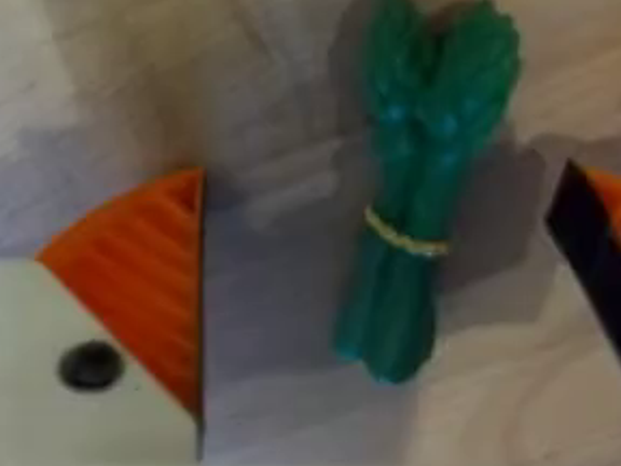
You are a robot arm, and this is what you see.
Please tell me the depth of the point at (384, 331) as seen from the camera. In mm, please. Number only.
191
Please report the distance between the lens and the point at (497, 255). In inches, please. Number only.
8.2
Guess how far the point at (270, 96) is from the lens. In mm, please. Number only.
168
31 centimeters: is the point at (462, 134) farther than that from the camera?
No.
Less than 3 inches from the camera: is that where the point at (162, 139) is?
No.
